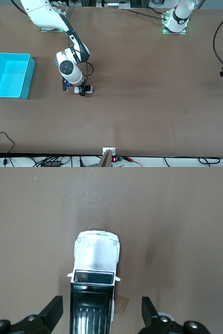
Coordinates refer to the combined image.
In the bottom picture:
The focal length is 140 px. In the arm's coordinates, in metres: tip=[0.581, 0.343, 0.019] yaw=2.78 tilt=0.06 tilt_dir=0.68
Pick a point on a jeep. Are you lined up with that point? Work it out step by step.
Jeep: at (95, 261)
Where the gripper would land: (103, 299)
Gap right in the picture ≈ -0.006 m
Gap up in the picture ≈ 0.051 m
Picture right, in the arm's axes = (cos(yaw), sin(yaw)) = (cos(2.78), sin(2.78)) = (-0.935, 0.354)
Picture up, in the arm's axes = (-sin(yaw), cos(yaw)) = (-0.354, -0.935)
Move = gap right × picture right + gap up × picture up = -0.006 × (-0.935, 0.354) + 0.051 × (-0.354, -0.935) = (-0.012, -0.050) m
Goal = tip + move = (0.581, 0.343) + (-0.012, -0.050) = (0.569, 0.293) m
Distance to move = √((-0.012)² + (-0.050)²) = 0.051 m
Lined up (within 0.02 m)? 0.051 ≥ 0.02, so no
